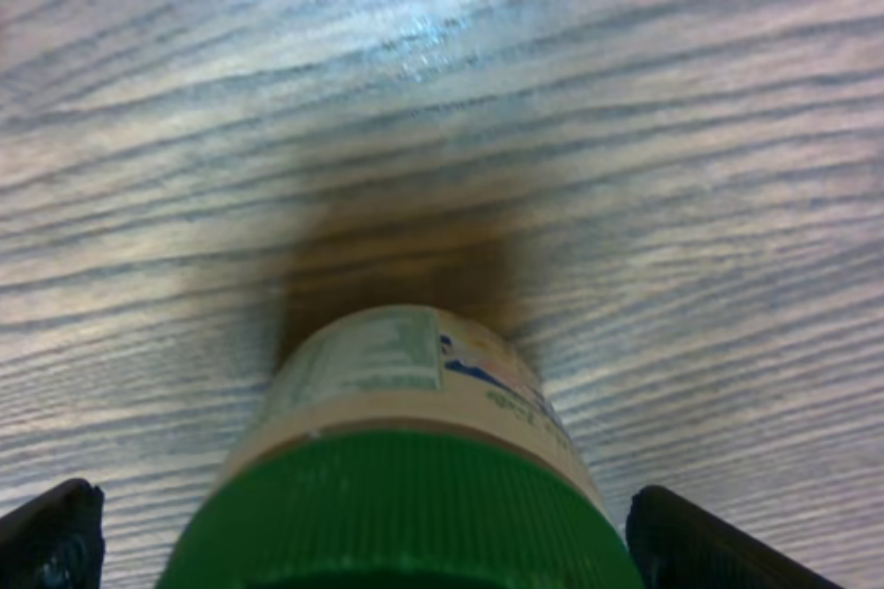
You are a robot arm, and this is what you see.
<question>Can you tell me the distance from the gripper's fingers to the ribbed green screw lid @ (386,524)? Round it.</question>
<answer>4 centimeters.</answer>
